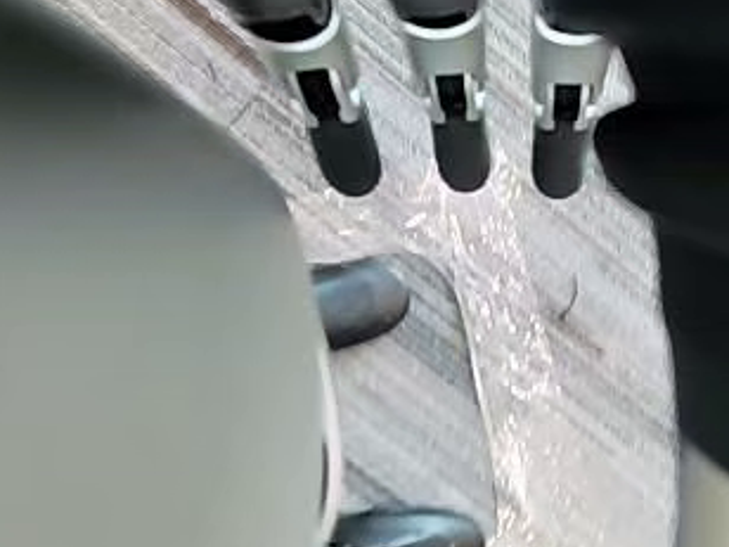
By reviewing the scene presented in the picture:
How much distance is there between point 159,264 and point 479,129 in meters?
0.086

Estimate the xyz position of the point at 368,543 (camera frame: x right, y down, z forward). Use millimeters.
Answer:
(5, 203, 556)

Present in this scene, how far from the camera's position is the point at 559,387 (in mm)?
595

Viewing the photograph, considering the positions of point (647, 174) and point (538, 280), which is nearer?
point (647, 174)

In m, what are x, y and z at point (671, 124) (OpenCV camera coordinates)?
(0.027, -0.014, 0.061)

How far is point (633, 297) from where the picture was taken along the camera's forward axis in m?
0.583

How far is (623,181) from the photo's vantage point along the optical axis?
6.6cm

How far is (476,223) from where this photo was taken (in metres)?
0.587

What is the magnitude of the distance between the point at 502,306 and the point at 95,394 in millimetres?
506

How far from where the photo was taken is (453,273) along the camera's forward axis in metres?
0.593

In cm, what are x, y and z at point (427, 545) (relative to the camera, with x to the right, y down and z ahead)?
(4.9, 20.7, 55.5)

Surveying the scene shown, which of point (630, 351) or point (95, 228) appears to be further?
point (630, 351)

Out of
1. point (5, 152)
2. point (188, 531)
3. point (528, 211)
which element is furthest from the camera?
point (528, 211)

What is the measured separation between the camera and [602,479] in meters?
0.601

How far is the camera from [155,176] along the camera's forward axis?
0.389ft

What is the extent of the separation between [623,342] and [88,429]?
54.6 centimetres

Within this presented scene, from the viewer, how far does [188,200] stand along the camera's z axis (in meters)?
0.124

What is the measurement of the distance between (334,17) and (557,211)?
48.3 centimetres

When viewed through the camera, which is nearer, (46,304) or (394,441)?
(46,304)

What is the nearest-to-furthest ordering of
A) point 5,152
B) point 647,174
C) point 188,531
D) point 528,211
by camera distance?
point 647,174, point 5,152, point 188,531, point 528,211

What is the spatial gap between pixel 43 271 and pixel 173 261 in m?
0.022

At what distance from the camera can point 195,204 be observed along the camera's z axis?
0.411ft

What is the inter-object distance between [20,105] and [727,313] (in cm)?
8.9
